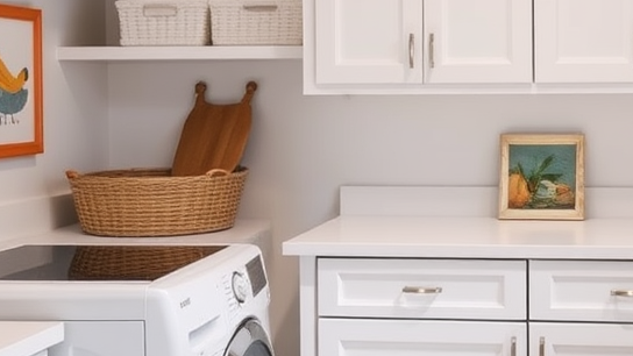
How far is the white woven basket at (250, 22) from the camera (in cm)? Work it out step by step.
Endpoints: (209, 22), (303, 22)
True span ≈ 26.9 cm
Span in the image = 303 − 209 = 94 px
Focal length ≈ 1200 px
Depth = focal length × true span ÷ span in the image = 1200 × 26.9 ÷ 94 = 343.4 cm
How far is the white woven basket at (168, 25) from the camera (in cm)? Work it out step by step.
Endpoints: (118, 22), (209, 22)
True span ≈ 26.5 cm
Span in the image = 209 − 118 = 91 px
Depth = focal length × true span ÷ span in the image = 1200 × 26.5 ÷ 91 = 349.5 cm
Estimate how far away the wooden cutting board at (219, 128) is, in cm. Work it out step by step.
Endpoints: (256, 82), (172, 174)
True span ≈ 38.0 cm
Span in the image = √((256 − 172)² + (174 − 82)²) = 125 px
Depth = focal length × true span ÷ span in the image = 1200 × 38.0 ÷ 125 = 364.8 cm
